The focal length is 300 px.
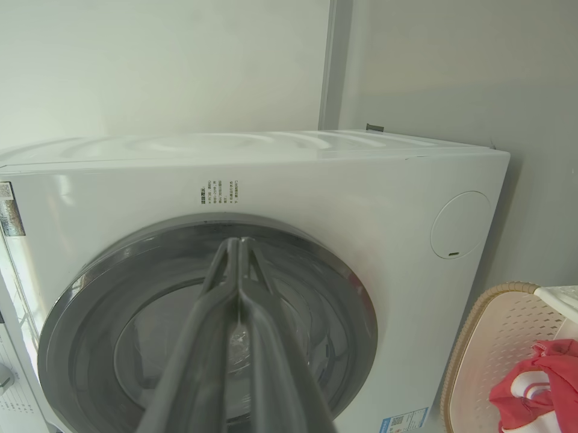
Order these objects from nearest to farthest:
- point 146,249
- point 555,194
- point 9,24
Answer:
point 146,249 → point 555,194 → point 9,24

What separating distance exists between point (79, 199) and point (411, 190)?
44.3cm

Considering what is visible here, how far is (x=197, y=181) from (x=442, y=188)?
350 millimetres

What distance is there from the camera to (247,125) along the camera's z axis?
100.2 centimetres

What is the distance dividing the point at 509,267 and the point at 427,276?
5.21 inches

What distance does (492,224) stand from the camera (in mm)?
544

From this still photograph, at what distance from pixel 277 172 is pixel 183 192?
0.400ft

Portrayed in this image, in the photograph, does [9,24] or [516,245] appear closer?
[516,245]

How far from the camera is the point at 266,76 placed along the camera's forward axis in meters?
0.968

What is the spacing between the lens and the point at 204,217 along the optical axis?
1.182 ft

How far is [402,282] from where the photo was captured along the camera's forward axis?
498 millimetres

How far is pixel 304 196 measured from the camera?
40.8 cm

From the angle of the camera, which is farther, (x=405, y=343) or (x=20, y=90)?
(x=20, y=90)

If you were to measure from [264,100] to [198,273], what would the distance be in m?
0.764

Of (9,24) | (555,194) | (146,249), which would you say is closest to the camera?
(146,249)

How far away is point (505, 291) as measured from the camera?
0.355 m

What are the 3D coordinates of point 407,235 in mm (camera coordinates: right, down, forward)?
(178, 30, 472)

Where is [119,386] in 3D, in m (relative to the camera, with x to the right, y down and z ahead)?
(-0.266, 0.268, 0.415)

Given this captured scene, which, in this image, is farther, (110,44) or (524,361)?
(110,44)

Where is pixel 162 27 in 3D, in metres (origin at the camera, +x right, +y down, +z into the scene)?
(-0.359, -0.537, 0.833)

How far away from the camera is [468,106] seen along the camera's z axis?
0.597 meters

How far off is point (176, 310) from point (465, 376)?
1.405ft

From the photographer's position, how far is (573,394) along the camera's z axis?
1.105 feet
